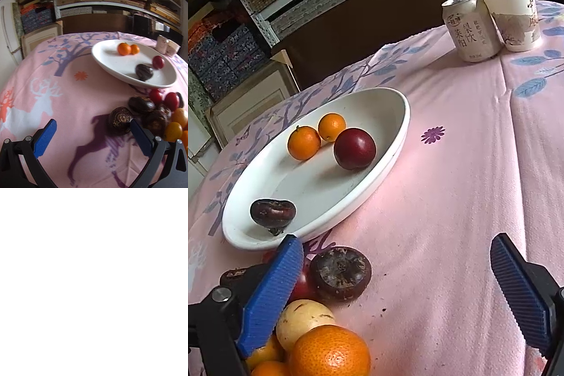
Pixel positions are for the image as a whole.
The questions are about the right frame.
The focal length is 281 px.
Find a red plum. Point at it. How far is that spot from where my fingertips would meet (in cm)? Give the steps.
Where the fingertips would meet: pixel (400, 240), depth ≈ 12.9 cm
Red plum: pixel (353, 148), depth ≈ 25.6 cm
Ahead = object depth - fingertip depth = 25.6 - 12.9 = 12.7 cm
Right of the fingertips ≈ -4.2 cm
Down from the fingertips ≈ -5.0 cm
Distance = √(ahead² + right² + down²) = √(12.7² + (-4.2)² + (-5.0)²) = 14.3 cm
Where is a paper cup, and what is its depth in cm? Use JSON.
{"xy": [514, 17], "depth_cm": 29.1}
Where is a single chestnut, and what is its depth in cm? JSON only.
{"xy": [272, 212], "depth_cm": 24.5}
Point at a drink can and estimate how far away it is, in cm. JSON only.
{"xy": [466, 28], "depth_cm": 33.0}
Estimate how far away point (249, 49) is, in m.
1.245
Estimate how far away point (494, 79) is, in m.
0.306
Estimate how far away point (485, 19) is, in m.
0.322
